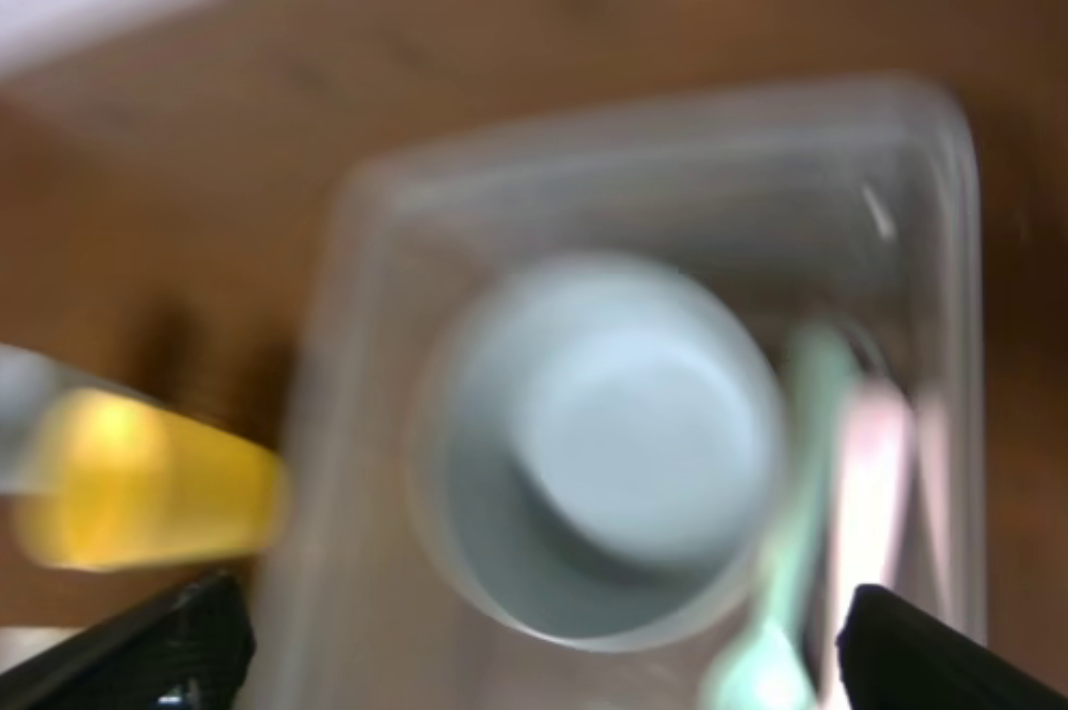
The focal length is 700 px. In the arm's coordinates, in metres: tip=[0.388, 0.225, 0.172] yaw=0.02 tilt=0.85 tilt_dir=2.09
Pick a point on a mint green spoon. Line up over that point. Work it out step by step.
Mint green spoon: at (758, 685)
Where the gripper would land: (768, 614)
Error right in the image ≈ -0.006 m
Error up in the image ≈ -0.023 m
Image right, in the arm's axes = (cos(yaw), sin(yaw)) = (cos(0.02), sin(0.02)) = (1.000, 0.020)
Image up, in the arm's axes = (-sin(yaw), cos(yaw)) = (-0.020, 1.000)
Move = error right × image right + error up × image up = -0.006 × (1.000, 0.020) + (-0.023) × (-0.020, 1.000) = (-0.006, -0.023) m
Goal = tip + move = (0.388, 0.225) + (-0.006, -0.023) = (0.382, 0.202) m
Length of the move = √((-0.006)² + (-0.023)²) = 0.024 m
Lined up already (within 0.02 m)? 0.024 ≥ 0.02, so no
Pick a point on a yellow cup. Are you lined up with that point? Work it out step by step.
Yellow cup: at (153, 499)
Where the gripper would land: (768, 614)
Error right in the image ≈ -0.240 m
Error up in the image ≈ 0.043 m
Image right, in the arm's axes = (cos(yaw), sin(yaw)) = (cos(0.02), sin(0.02)) = (1.000, 0.020)
Image up, in the arm's axes = (-sin(yaw), cos(yaw)) = (-0.020, 1.000)
Move = error right × image right + error up × image up = -0.240 × (1.000, 0.020) + 0.043 × (-0.020, 1.000) = (-0.241, 0.038) m
Goal = tip + move = (0.388, 0.225) + (-0.241, 0.038) = (0.147, 0.263) m
Length of the move = √((-0.241)² + 0.038²) = 0.244 m
Lined up (within 0.02 m)? 0.244 ≥ 0.02, so no
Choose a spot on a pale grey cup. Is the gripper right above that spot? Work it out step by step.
Pale grey cup: at (596, 471)
Where the gripper would land: (768, 614)
Error right in the image ≈ -0.063 m
Error up in the image ≈ 0.053 m
Image right, in the arm's axes = (cos(yaw), sin(yaw)) = (cos(0.02), sin(0.02)) = (1.000, 0.020)
Image up, in the arm's axes = (-sin(yaw), cos(yaw)) = (-0.020, 1.000)
Move = error right × image right + error up × image up = -0.063 × (1.000, 0.020) + 0.053 × (-0.020, 1.000) = (-0.064, 0.052) m
Goal = tip + move = (0.388, 0.225) + (-0.064, 0.052) = (0.324, 0.277) m
Length of the move = √((-0.064)² + 0.052²) = 0.082 m
Lined up (within 0.02 m)? 0.082 ≥ 0.02, so no
